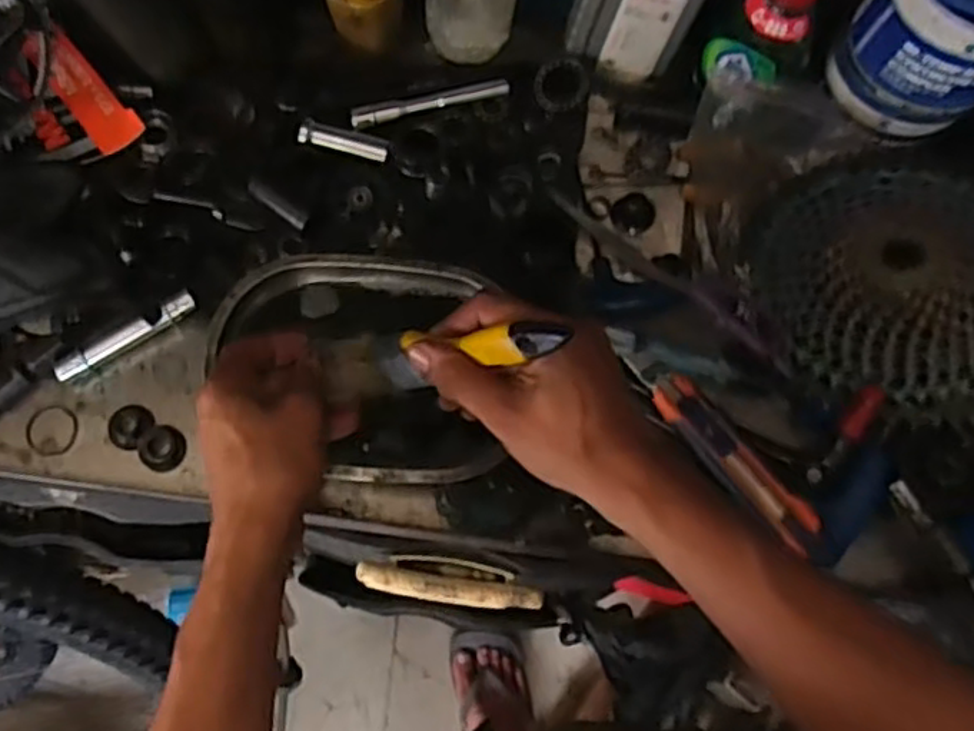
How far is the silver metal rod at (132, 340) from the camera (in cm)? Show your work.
Endpoints: (55, 377), (194, 299)
Real span ≈ 11.4 cm
Span in pixels = √((194 − 55)² + (377 − 299)²) = 159 px
Focal length ≈ 860 px
Distance from the camera = focal length × real span ÷ span in pixels = 860 × 11.4 ÷ 159 = 61.7 cm
